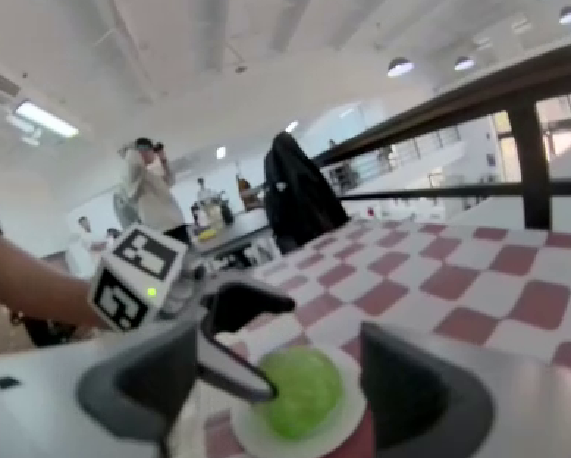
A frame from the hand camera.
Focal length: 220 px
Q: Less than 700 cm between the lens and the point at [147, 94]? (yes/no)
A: Yes
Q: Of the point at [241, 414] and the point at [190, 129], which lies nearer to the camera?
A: That would be the point at [241, 414].
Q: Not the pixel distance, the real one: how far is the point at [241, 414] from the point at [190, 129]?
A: roughly 486.6 cm
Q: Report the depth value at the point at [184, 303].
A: 19.1 cm, roughly.
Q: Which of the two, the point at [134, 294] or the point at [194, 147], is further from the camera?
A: The more distant is the point at [194, 147].
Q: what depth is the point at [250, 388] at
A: Estimated at 14.4 cm.
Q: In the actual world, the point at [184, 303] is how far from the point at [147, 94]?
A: Roughly 458.8 cm.
